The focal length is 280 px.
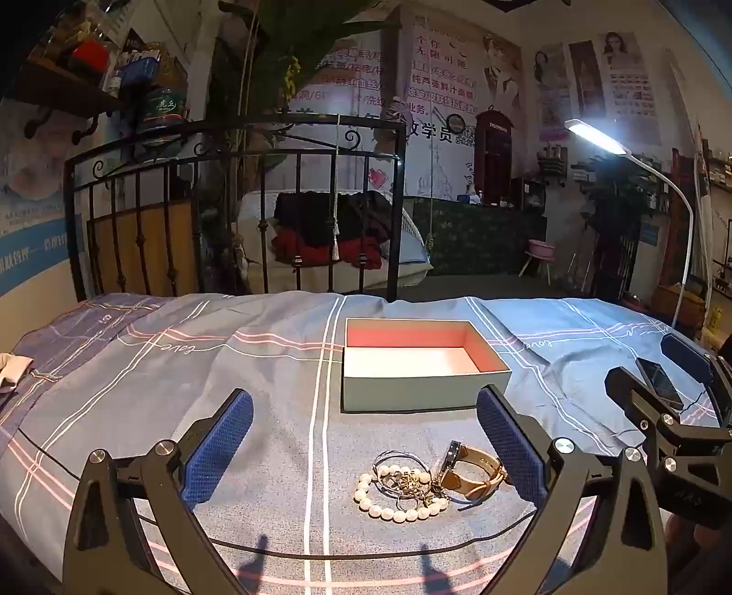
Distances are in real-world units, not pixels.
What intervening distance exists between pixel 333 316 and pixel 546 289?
275.4 cm

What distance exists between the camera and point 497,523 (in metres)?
0.150

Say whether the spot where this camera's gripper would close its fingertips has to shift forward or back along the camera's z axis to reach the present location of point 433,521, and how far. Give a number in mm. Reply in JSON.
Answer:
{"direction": "forward", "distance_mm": 32}

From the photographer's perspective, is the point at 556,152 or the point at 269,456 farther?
the point at 556,152

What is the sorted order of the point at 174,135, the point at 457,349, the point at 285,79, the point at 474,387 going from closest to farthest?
the point at 474,387 < the point at 457,349 < the point at 174,135 < the point at 285,79

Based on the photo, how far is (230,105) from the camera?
161.1 centimetres

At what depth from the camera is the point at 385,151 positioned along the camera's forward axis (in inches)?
96.12

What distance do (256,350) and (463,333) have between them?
1.065 feet

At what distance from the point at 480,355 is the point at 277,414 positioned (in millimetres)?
287

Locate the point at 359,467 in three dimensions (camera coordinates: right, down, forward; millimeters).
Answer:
(-5, 140, 219)

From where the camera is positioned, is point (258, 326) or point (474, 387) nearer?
point (474, 387)

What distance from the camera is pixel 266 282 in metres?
1.332

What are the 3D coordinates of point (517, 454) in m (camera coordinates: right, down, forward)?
(0.047, 0.045, 0.069)

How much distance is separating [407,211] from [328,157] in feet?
2.950

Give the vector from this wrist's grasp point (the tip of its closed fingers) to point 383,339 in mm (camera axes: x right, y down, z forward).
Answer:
(27, 14, 304)

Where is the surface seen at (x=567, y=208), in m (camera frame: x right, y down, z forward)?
(2.349, -1.156, 2.495)

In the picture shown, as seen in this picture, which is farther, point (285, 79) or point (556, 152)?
point (556, 152)

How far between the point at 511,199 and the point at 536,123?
1.237 meters

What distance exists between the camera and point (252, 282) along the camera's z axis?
52.55 inches

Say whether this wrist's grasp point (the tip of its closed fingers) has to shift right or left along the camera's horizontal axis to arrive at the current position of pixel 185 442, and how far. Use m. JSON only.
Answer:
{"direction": "left", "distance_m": 0.053}

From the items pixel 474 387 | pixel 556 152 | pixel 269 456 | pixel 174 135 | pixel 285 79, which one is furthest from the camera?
pixel 556 152

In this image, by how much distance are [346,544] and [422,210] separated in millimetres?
2552

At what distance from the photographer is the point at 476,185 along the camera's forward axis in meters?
2.848

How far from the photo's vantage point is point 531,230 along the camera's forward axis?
278.2 cm

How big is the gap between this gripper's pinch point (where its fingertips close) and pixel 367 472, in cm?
13.7

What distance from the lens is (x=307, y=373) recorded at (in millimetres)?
357

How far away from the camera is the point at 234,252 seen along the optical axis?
1.297 metres
